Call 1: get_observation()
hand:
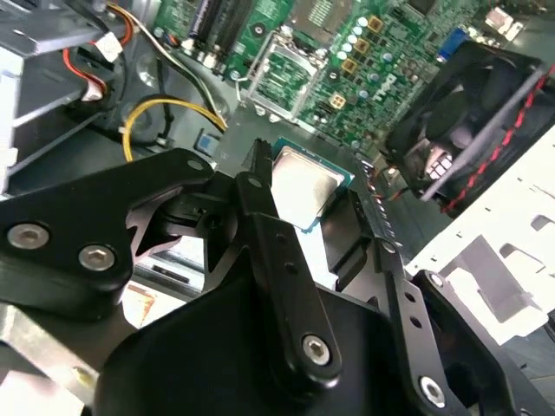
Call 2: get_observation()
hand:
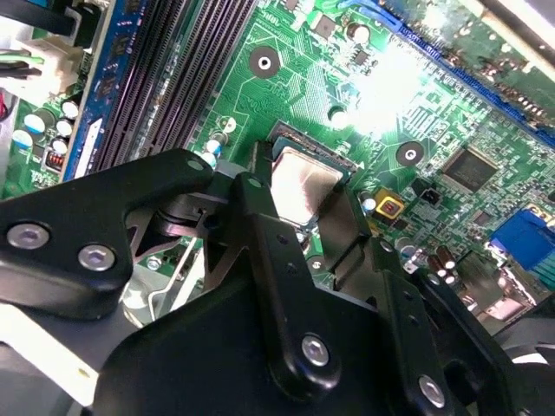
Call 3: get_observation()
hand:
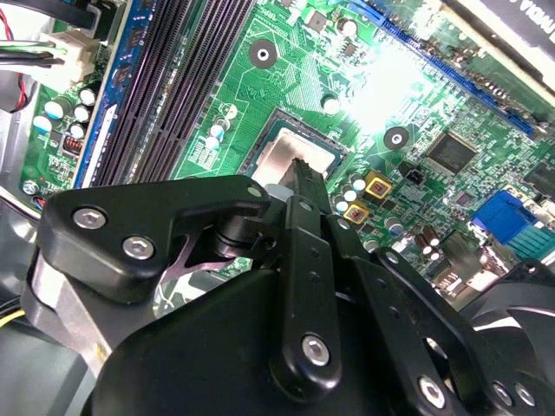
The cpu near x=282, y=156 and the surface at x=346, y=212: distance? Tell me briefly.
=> About 5 centimetres apart.
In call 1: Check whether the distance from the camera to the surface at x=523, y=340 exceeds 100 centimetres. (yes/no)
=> yes
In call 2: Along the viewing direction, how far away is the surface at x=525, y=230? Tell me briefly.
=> 16 centimetres.
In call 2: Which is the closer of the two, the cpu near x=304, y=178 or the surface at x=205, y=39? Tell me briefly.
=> The surface at x=205, y=39 is closer.
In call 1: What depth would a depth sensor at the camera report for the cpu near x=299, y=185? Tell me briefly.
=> About 15 centimetres from the camera.
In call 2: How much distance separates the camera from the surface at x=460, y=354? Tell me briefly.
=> 11 centimetres.
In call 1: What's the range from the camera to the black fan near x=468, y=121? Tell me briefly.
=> 21 centimetres or so.
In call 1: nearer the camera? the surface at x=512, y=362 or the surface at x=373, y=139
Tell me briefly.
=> the surface at x=512, y=362
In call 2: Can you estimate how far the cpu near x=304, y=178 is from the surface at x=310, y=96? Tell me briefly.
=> Somewhere around 3 centimetres.
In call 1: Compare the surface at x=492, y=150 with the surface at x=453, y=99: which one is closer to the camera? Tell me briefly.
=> The surface at x=492, y=150 is closer.
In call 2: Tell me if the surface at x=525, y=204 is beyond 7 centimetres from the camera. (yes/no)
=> yes
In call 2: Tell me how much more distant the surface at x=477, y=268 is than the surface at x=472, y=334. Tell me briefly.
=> 7 centimetres behind.
